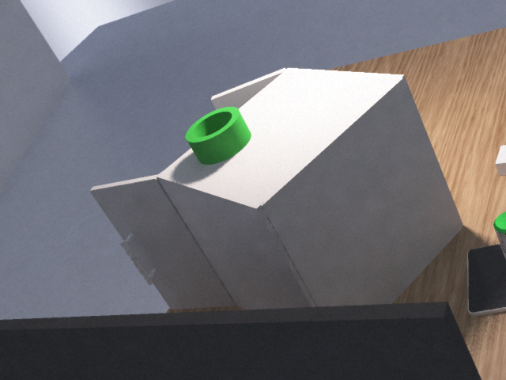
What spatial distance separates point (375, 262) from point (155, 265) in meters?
0.470

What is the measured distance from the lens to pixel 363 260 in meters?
1.244

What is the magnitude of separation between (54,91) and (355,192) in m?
5.104

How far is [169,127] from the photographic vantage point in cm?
442.1

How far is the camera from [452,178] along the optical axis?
151.7 cm

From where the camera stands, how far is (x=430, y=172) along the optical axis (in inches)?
51.37

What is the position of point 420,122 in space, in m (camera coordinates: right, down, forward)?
(0.282, -0.114, 1.269)

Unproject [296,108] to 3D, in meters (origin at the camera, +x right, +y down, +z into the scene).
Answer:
(0.077, -0.143, 1.315)

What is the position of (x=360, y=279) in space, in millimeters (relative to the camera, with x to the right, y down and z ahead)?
(178, 149, 1247)

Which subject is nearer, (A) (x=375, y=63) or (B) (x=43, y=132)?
(A) (x=375, y=63)

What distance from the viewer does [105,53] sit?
21.096 feet

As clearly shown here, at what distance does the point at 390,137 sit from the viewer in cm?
123.3

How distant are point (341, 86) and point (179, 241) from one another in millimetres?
423

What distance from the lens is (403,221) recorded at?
4.218 feet

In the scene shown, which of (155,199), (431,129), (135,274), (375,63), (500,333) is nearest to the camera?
(500,333)

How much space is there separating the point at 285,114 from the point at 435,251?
0.364 metres

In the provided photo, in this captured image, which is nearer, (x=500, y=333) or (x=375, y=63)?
(x=500, y=333)

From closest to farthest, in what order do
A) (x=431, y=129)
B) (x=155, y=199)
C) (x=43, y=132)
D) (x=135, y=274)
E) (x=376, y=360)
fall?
1. (x=376, y=360)
2. (x=155, y=199)
3. (x=431, y=129)
4. (x=135, y=274)
5. (x=43, y=132)

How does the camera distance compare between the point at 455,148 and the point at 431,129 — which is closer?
the point at 455,148

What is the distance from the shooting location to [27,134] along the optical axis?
5355 mm

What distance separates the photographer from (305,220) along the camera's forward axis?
45.49 inches

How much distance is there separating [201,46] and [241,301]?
4.150 meters

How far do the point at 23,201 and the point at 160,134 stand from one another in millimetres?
933
